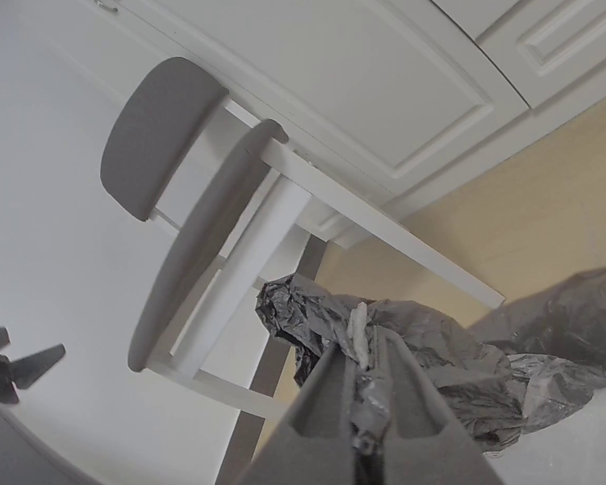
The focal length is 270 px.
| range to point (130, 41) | 580 mm |
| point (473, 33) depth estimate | 293 mm |
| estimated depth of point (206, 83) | 547 mm |
